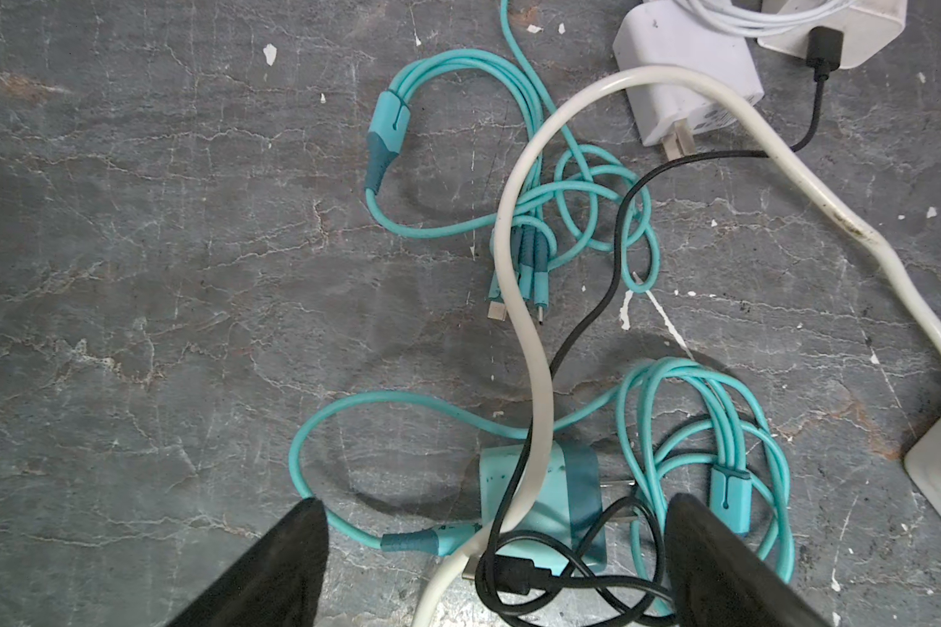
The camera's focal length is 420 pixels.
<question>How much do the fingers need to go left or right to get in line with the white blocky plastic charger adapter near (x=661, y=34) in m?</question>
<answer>0.072 right</answer>
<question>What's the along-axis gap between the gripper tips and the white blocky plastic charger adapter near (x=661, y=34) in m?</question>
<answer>0.150</answer>
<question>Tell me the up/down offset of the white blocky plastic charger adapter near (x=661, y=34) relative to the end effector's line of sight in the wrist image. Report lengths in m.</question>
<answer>0.100 up</answer>
